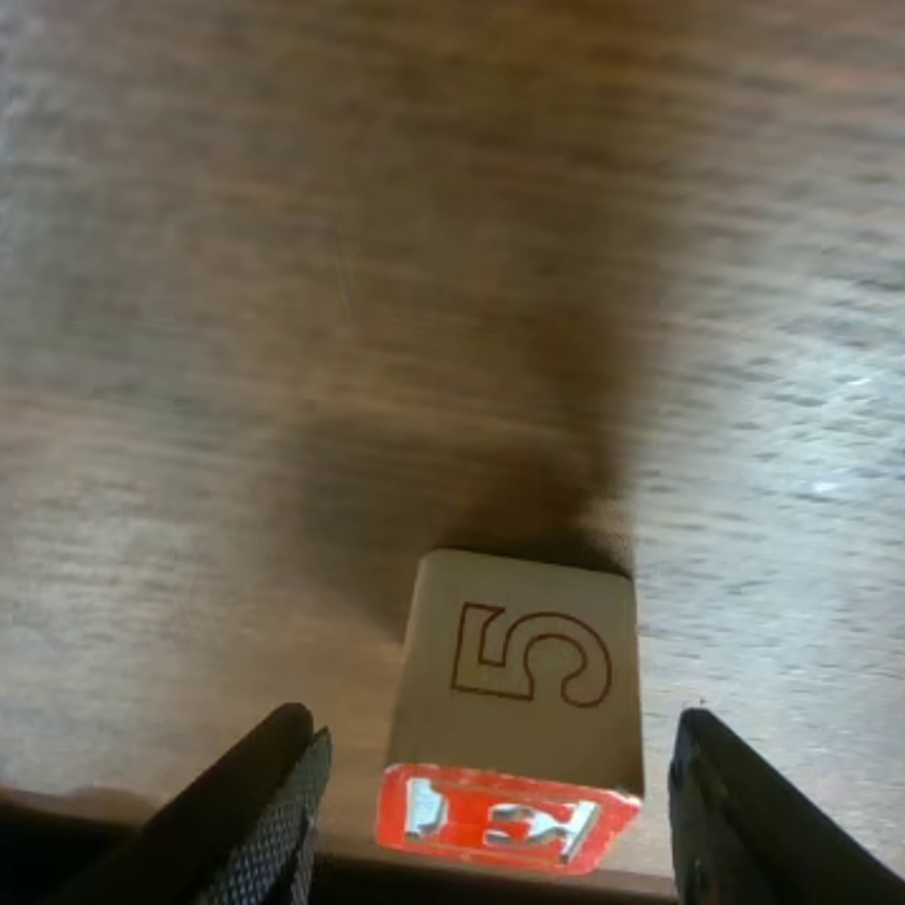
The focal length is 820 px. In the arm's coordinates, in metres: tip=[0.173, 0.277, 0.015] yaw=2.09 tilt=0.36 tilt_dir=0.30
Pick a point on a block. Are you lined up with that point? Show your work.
Block: pixel (511, 789)
Going straight down, the gripper lands at: (489, 744)
Error right in the picture ≈ 0.003 m
Error up in the picture ≈ -0.003 m
Picture right, in the arm's axes = (cos(yaw), sin(yaw)) = (cos(2.09), sin(2.09)) = (-0.496, 0.868)
Picture up, in the arm's axes = (-sin(yaw), cos(yaw)) = (-0.868, -0.496)
Move = error right · picture right + error up · picture up = 0.003 · (-0.496, 0.868) + (-0.003) · (-0.868, -0.496) = (0.001, 0.004) m
Goal = tip + move = (0.173, 0.277) + (0.001, 0.004) = (0.174, 0.281) m
Distance to move = √(0.001² + 0.004²) = 0.004 m
Lined up (within 0.02 m)? 0.004 < 0.02, so yes
